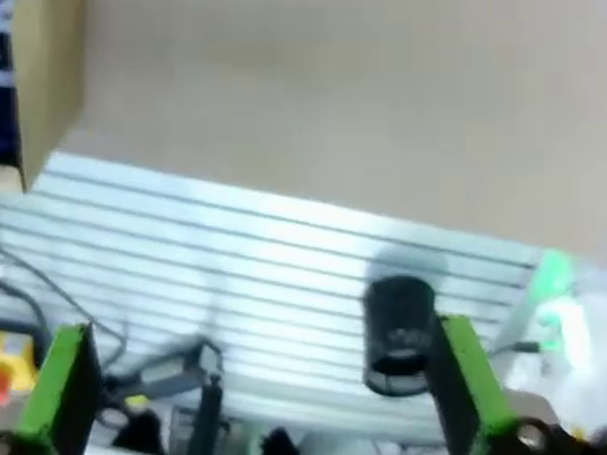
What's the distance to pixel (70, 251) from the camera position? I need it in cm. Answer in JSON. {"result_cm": 61.7}
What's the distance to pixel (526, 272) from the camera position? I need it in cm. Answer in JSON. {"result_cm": 59.6}
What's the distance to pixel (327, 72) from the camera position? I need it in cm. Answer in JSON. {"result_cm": 31.5}
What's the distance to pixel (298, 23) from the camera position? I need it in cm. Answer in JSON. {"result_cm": 29.7}
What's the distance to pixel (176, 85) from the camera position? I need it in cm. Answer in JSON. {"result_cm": 32.3}
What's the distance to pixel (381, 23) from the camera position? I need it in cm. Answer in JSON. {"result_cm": 29.5}
